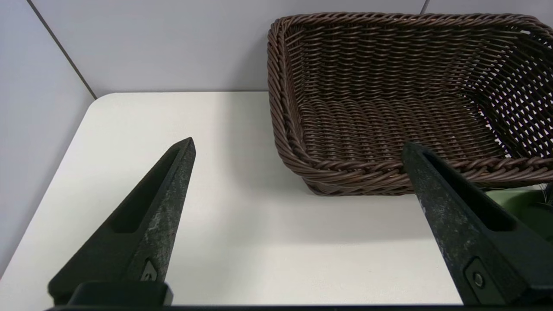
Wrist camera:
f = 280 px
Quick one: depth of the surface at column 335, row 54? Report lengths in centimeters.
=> 31.5
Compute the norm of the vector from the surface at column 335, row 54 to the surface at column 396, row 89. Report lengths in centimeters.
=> 9.6
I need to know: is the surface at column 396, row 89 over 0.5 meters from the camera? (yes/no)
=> no
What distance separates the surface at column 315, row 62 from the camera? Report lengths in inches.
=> 12.7
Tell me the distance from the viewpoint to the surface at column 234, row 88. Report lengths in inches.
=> 14.8
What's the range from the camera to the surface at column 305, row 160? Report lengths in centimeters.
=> 19.5
